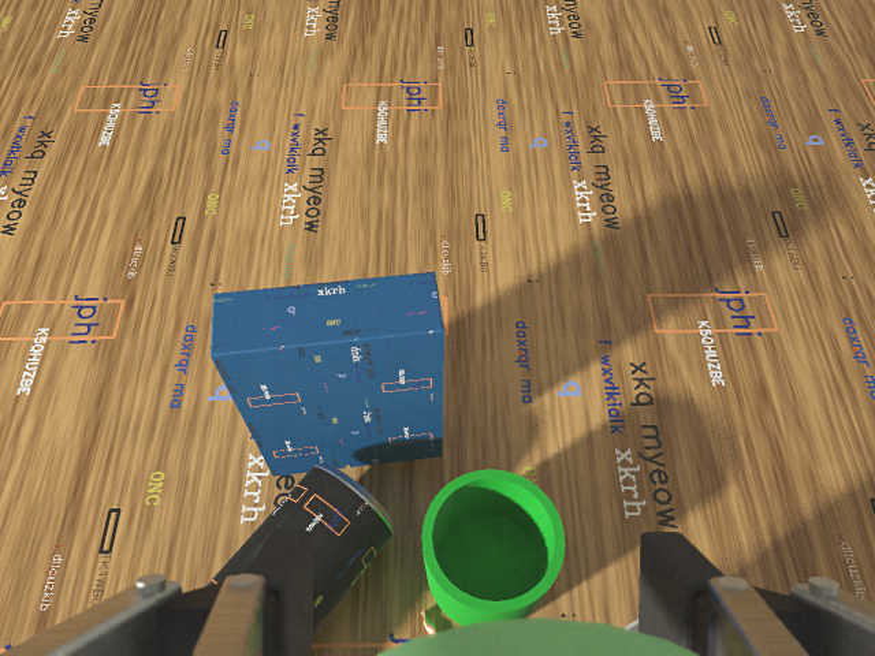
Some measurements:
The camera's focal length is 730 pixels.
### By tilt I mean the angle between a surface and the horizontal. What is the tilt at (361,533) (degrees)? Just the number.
47

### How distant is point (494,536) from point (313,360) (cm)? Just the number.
14.7

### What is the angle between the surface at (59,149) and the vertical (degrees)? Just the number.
90

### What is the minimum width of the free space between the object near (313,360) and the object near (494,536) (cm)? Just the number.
3.3

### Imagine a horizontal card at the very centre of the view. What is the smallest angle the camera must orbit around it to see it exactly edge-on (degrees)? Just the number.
58

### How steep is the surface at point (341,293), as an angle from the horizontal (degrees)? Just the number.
0

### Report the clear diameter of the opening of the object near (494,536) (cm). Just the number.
5.6

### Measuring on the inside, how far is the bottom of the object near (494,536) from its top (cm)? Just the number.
5.0

